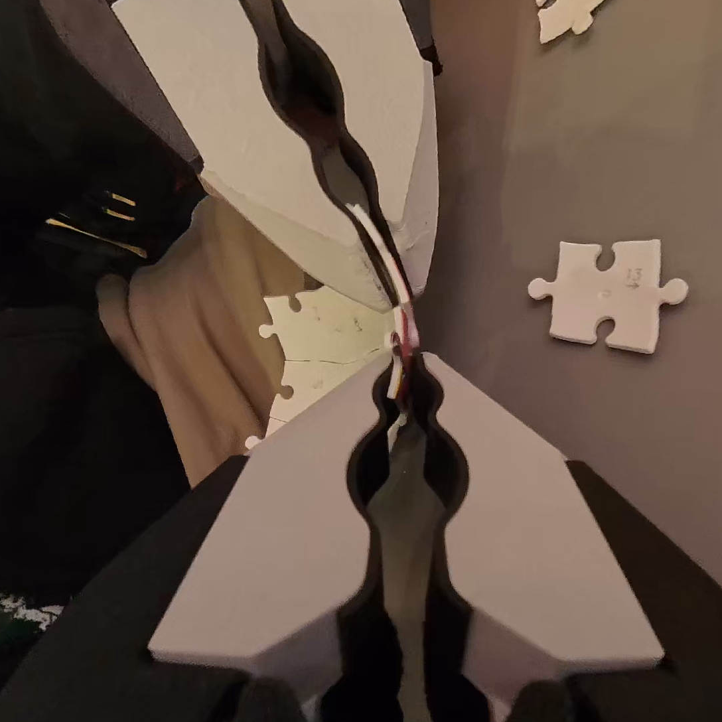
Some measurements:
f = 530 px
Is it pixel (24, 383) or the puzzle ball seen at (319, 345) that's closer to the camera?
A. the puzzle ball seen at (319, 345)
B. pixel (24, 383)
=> A.
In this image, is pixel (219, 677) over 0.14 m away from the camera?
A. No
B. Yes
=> A.
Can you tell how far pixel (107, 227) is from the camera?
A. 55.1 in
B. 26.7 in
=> A.
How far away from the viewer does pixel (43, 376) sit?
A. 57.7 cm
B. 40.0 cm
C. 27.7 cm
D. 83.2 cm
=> C.
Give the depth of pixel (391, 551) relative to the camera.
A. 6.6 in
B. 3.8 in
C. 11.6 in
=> A.
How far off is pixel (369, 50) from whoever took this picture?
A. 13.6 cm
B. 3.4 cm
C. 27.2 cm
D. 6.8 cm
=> A.
